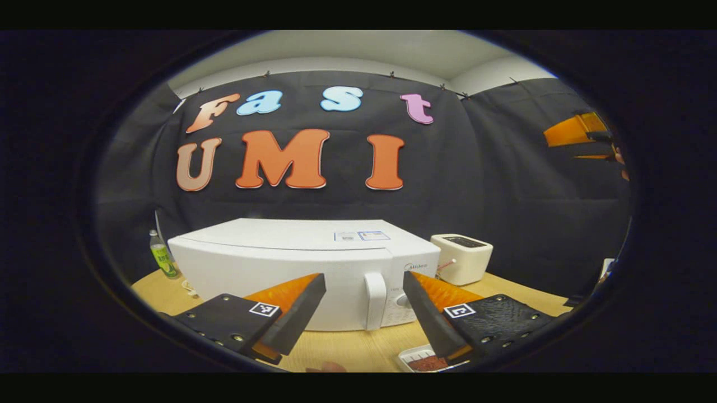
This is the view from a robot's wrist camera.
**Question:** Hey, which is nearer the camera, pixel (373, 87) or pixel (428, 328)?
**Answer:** pixel (428, 328)

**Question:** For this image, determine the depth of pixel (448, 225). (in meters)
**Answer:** 0.755

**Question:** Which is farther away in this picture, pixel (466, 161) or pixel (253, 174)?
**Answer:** pixel (466, 161)

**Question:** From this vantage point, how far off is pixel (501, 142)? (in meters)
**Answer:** 0.708

